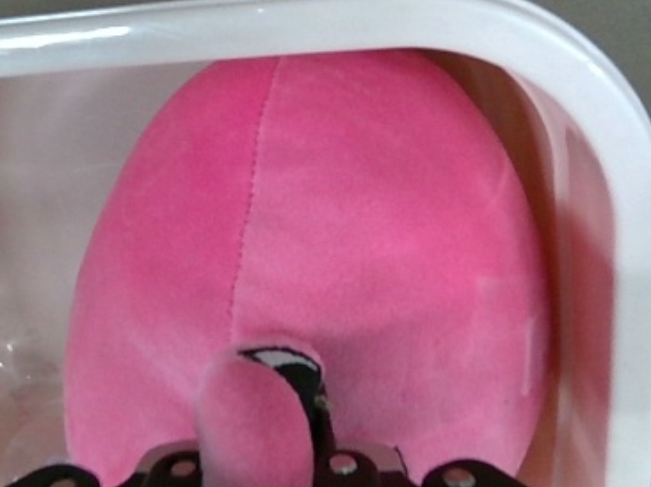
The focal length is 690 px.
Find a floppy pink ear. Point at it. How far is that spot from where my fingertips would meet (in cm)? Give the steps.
Where the fingertips would meet: at (278, 411), depth ≈ 16.4 cm
Floppy pink ear: at (255, 441), depth ≈ 11.0 cm
Ahead = object depth - fingertip depth = 11.0 - 16.4 = -5.4 cm
Right of the fingertips ≈ 0.0 cm
Down from the fingertips ≈ -1.5 cm
Straight-line distance = sqrt(ahead^2 + right^2 + down^2) = sqrt((-5.4)^2 + 0.0^2 + (-1.5)^2) = 5.6 cm
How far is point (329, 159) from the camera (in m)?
0.17
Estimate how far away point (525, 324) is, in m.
0.19
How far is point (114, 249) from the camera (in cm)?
19.2
